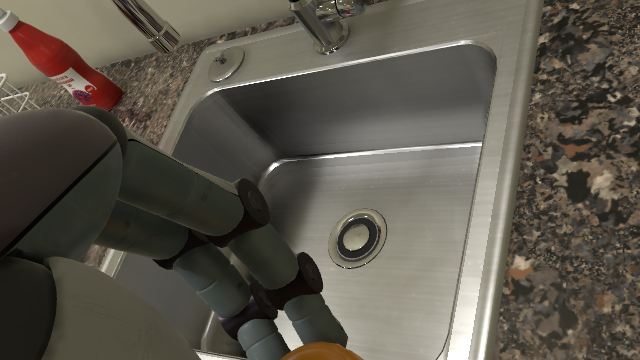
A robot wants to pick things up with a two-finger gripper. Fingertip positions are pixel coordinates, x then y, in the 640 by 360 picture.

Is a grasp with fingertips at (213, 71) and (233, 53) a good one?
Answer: Yes

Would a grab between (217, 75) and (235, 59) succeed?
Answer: No

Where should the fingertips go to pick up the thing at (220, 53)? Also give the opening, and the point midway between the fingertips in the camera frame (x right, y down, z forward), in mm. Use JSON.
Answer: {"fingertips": [[211, 74], [232, 48]], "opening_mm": 50, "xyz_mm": [-146, -176, 880]}

